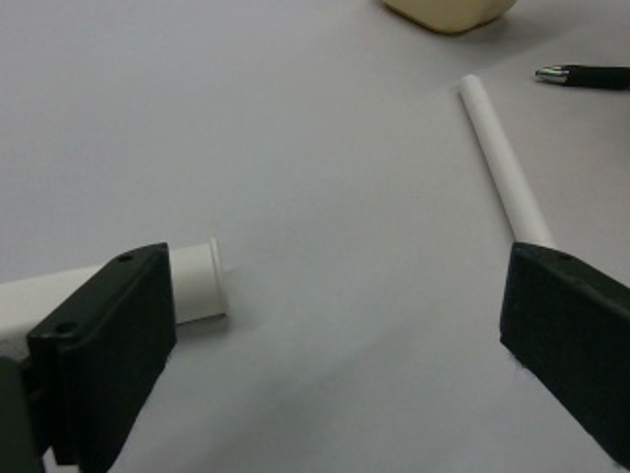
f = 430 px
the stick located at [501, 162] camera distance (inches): 8.0
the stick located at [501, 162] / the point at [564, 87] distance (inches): 3.8
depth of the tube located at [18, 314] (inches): 4.8
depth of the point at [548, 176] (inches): 8.1
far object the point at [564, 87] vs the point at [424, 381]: point at [564, 87]
